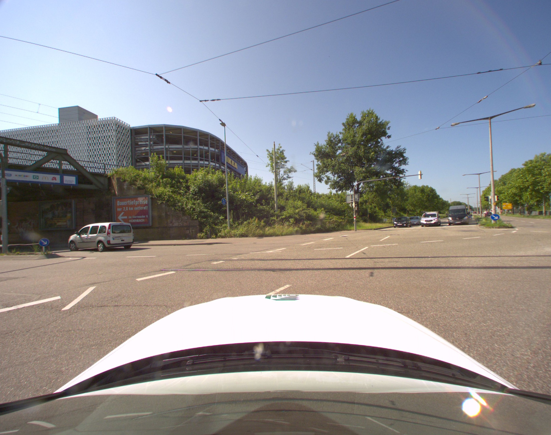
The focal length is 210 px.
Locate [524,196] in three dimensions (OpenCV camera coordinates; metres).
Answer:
(60.59, -4.85, 50.97)

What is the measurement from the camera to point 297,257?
25.9ft

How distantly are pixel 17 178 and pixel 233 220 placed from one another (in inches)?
669

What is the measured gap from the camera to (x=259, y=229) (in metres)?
19.2

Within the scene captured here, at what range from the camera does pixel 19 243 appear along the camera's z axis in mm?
20967

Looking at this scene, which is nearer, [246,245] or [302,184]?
[246,245]

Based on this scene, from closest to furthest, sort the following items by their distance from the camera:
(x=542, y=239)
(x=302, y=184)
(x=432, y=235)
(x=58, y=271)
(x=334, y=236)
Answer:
(x=58, y=271)
(x=542, y=239)
(x=432, y=235)
(x=334, y=236)
(x=302, y=184)

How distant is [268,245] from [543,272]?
10.2m

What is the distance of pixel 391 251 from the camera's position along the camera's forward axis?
830cm

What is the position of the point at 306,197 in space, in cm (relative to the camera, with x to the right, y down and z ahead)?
(394, -273, 2996)

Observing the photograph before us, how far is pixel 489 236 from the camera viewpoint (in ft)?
39.1

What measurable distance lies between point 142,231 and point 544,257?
79.0 feet

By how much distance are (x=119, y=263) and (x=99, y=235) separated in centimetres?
606

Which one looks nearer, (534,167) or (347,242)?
(347,242)

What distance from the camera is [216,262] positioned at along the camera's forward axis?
300 inches

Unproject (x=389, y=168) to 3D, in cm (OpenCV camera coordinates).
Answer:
(1935, -823, 3605)

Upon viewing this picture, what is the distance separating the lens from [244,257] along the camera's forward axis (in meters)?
8.52

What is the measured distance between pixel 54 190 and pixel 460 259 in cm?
3183

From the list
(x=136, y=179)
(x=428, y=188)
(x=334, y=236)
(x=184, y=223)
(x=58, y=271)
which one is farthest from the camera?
(x=428, y=188)

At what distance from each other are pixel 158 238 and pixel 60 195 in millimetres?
13077

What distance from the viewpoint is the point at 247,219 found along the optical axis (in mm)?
20424

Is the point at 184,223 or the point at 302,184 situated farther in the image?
the point at 302,184

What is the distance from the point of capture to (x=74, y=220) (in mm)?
19857
